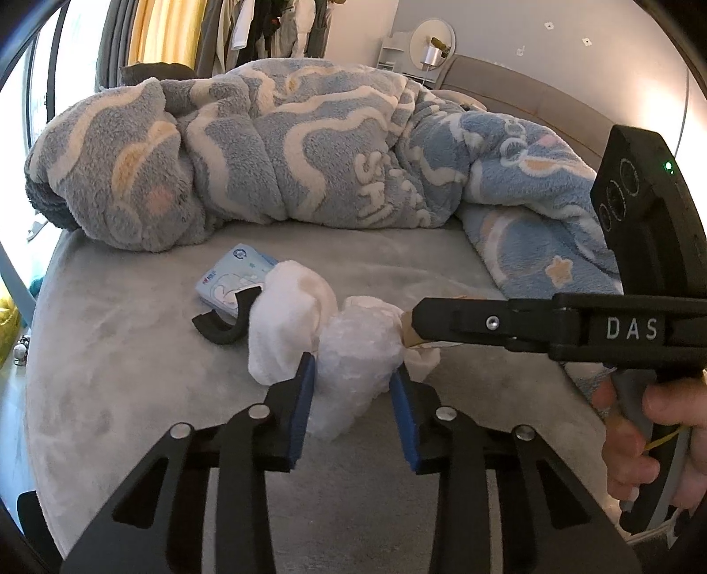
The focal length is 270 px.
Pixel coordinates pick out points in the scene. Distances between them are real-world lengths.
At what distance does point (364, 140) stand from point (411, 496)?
29.4 cm

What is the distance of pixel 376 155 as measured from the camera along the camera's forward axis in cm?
26.0

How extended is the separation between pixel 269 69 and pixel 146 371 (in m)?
0.327

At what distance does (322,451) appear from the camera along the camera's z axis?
0.116 metres

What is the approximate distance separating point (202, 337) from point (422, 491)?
15.5cm

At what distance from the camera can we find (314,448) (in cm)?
11.7

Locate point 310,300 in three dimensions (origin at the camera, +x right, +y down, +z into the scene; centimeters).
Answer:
(-1.8, 0.3, 12.1)

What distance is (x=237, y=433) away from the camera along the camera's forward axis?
64mm

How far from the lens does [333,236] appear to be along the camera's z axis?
10.70 inches

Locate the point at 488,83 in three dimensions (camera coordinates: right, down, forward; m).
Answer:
(0.911, -1.387, 1.222)

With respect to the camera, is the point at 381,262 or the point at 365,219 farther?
the point at 365,219

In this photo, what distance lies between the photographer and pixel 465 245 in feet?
1.077

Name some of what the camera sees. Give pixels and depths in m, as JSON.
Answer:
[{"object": "rolled white sock", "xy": [287, 318], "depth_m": 0.117}, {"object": "pale blue tissue packet", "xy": [229, 282], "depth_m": 0.178}, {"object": "rumpled blue-and-cream fleece blanket", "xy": [283, 159], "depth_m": 0.206}]

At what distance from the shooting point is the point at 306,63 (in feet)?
0.835

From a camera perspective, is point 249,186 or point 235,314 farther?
point 249,186

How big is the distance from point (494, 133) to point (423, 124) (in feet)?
0.421

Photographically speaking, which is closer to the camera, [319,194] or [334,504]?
[334,504]

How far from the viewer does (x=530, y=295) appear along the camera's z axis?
23.1 centimetres
